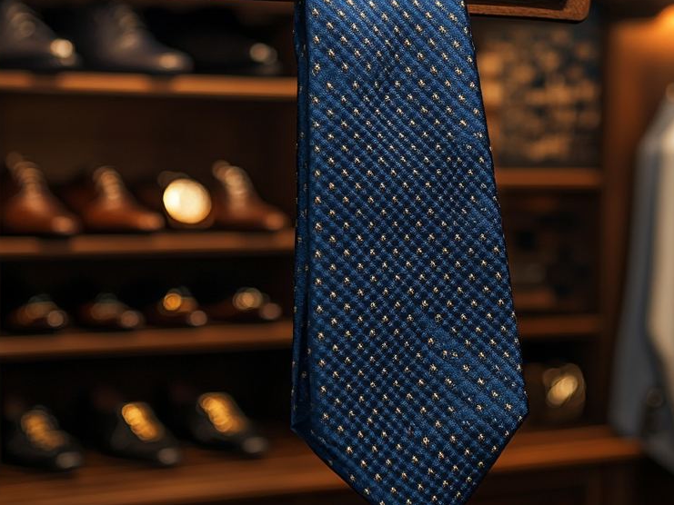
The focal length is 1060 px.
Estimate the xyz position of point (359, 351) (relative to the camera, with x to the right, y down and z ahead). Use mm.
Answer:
(14, 61, 659)

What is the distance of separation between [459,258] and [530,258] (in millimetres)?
1755

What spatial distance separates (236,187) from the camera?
7.02ft

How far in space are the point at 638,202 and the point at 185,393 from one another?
1068mm

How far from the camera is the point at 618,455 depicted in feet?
7.47

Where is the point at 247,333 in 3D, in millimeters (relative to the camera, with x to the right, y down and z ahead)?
(-177, 162, 2136)

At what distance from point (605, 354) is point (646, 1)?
0.80 meters

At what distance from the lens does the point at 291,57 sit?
225 cm

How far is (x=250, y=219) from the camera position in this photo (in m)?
2.11

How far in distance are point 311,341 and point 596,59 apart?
190 centimetres

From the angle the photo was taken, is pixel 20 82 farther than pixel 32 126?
No

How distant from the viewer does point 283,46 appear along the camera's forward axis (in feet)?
7.48

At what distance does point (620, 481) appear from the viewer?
232 centimetres

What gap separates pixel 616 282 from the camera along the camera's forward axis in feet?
7.81

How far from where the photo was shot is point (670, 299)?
2.20 m

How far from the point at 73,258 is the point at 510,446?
3.31ft

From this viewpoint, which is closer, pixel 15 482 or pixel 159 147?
pixel 15 482

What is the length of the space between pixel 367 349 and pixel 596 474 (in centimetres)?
178

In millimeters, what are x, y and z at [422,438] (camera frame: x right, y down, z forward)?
(54, 117, 666)

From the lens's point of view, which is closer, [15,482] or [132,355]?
[15,482]

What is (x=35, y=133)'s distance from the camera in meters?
2.32
